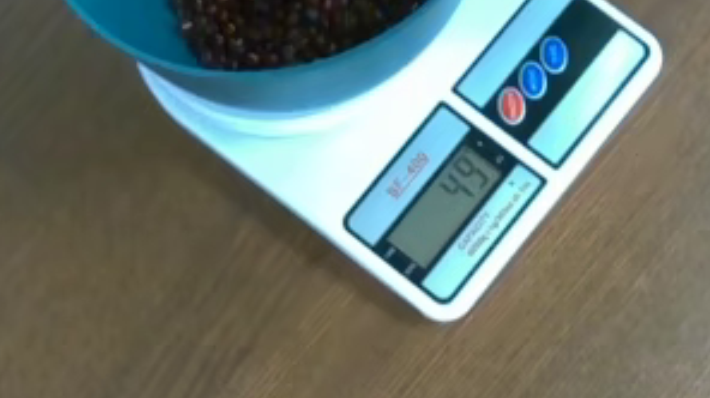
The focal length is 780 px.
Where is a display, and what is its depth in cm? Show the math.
Pixel: (468, 176)
Endpoints: (406, 253), (484, 159)
Apparent size = sqrt((484 - 406)^2 + (253 - 159)^2) = 122 px
Actual size: about 5.1 cm
Depth = focal length * actual size / apparent size = 780 * 5.1 / 122 = 32.6 cm
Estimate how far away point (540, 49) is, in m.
0.327
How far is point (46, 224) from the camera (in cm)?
36.1
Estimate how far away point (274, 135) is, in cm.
32.5
